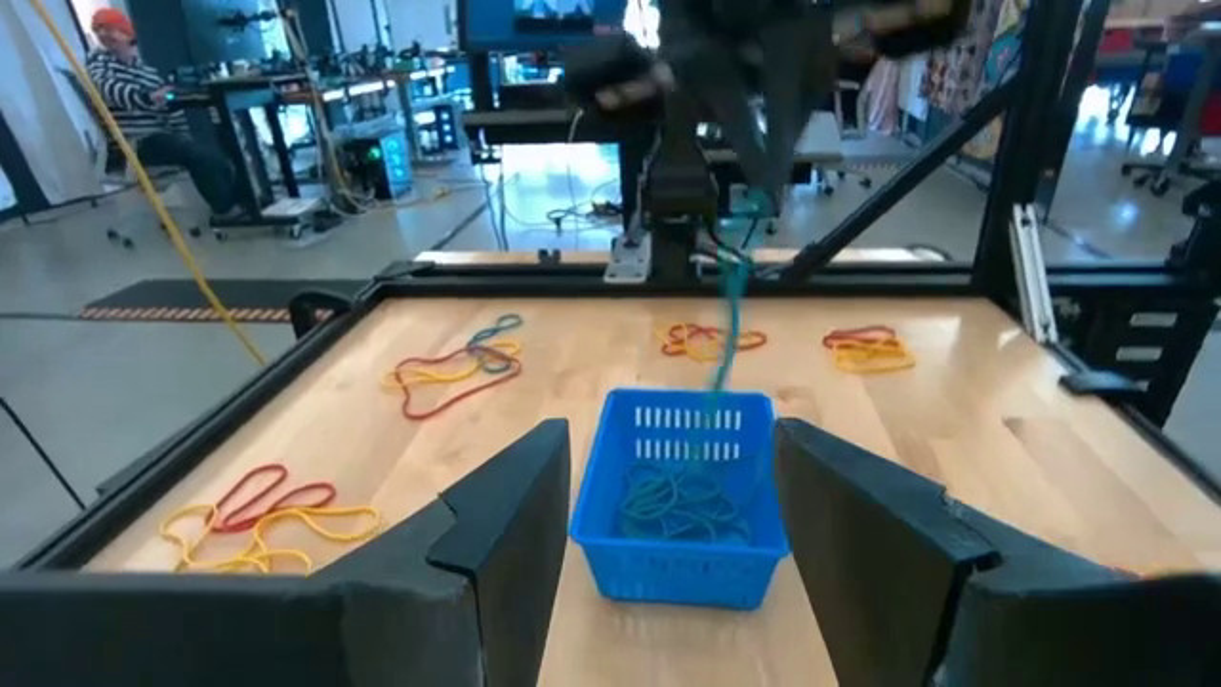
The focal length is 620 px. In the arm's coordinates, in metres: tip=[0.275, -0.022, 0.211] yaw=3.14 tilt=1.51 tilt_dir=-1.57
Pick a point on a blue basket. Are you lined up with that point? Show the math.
Blue basket: pixel (683, 499)
Where the gripper would land, going straight down: below the image
Offset right in the image ≈ 0.029 m
Offset up in the image ≈ 0.249 m
Image right, in the arm's axes = (cos(yaw), sin(yaw)) = (cos(3.14), sin(3.14)) = (-1.000, 0.002)
Image up, in the arm's axes = (-sin(yaw), cos(yaw)) = (-0.002, -1.000)
Move = offset right × image right + offset up × image up = 0.029 × (-1.000, 0.002) + 0.249 × (-0.002, -1.000) = (-0.029, -0.249) m
Goal = tip + move = (0.275, -0.022) + (-0.029, -0.249) = (0.246, -0.271) m
Length of the move = √((-0.029)² + (-0.249)²) = 0.251 m
Lined up (within 0.02 m)? 0.251 ≥ 0.02, so no
